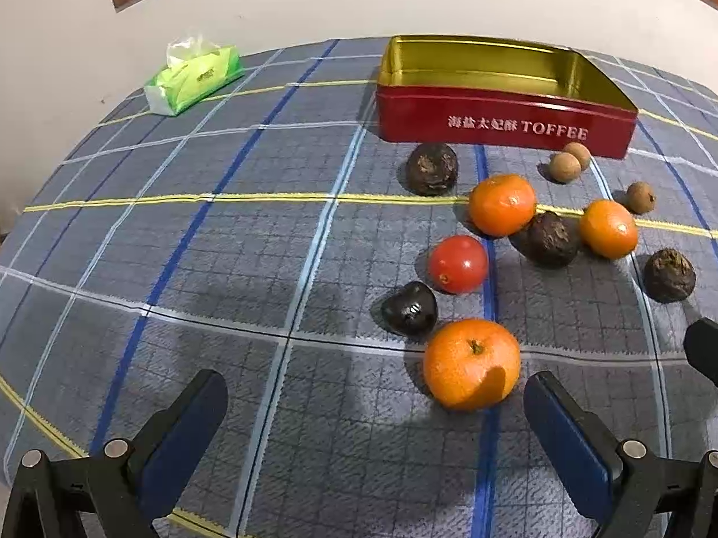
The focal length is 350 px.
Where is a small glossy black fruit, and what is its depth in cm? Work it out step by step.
Location: (409, 312)
Edge pixels: (389, 327), (434, 296)
Size in pixels = sqrt((434 - 389)^2 + (327 - 296)^2) = 55 px
Physical size ≈ 2.6 cm
Distance = focal length * physical size / size in pixels = 350 * 2.6 / 55 = 16.5 cm
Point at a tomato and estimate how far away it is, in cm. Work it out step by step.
Location: (457, 266)
Edge pixels: (428, 264), (488, 264)
Size in pixels = 488 - 428 = 60 px
Physical size ≈ 3.1 cm
Distance = focal length * physical size / size in pixels = 350 * 3.1 / 60 = 18.1 cm
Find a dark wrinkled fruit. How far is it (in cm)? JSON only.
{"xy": [667, 271], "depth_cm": 15.8}
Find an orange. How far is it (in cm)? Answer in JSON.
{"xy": [473, 356], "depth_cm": 13.5}
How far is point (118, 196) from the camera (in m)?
0.295
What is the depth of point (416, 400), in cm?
15.6
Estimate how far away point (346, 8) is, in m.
0.581
